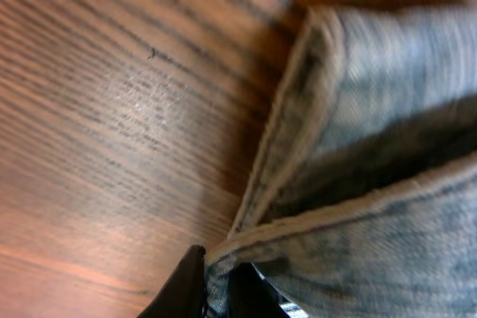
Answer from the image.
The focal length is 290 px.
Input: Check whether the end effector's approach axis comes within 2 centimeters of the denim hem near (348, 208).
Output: no
